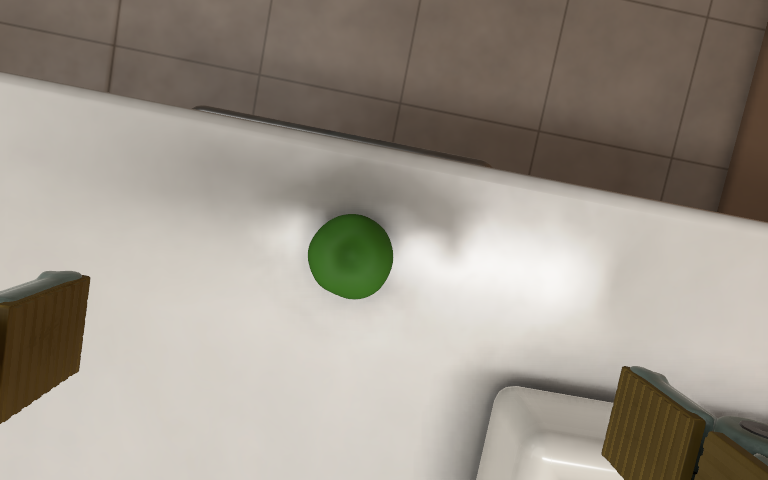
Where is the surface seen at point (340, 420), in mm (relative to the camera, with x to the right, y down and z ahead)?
(-30, 125, 407)

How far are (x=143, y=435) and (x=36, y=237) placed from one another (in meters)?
0.151

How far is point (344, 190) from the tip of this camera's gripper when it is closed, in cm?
20.5

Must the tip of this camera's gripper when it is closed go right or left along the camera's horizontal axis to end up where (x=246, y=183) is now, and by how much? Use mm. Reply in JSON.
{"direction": "left", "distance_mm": 80}

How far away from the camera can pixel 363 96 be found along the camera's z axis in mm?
1232

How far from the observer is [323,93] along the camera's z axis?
4.030ft

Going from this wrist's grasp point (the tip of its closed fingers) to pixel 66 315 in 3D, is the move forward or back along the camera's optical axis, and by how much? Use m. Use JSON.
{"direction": "back", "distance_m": 0.021}

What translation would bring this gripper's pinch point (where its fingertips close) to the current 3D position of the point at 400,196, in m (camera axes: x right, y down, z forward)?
(0.021, -0.071, 0.192)

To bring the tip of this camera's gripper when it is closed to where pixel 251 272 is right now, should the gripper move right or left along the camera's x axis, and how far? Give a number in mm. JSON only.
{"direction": "left", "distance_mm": 79}

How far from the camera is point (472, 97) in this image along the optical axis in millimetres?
1240

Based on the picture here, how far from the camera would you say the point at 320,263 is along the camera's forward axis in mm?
357

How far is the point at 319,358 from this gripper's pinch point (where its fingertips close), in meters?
0.212

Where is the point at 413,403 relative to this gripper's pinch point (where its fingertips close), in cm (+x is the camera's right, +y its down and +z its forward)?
(3.0, 7.1, 21.2)

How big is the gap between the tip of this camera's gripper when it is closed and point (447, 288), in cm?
20.9

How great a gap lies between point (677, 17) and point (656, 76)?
126 mm

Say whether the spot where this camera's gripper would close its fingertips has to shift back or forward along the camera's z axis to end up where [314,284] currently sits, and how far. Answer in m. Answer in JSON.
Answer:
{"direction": "forward", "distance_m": 0.198}

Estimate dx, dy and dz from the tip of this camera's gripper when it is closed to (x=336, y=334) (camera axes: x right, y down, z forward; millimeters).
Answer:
(-23, 22, 203)

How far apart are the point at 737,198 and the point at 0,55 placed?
155.3 cm

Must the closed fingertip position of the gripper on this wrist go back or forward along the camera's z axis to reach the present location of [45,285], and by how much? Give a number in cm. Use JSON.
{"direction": "back", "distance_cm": 2.9}

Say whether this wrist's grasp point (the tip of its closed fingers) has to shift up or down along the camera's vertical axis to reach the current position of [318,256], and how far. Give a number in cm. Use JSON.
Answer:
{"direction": "up", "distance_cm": 3.2}
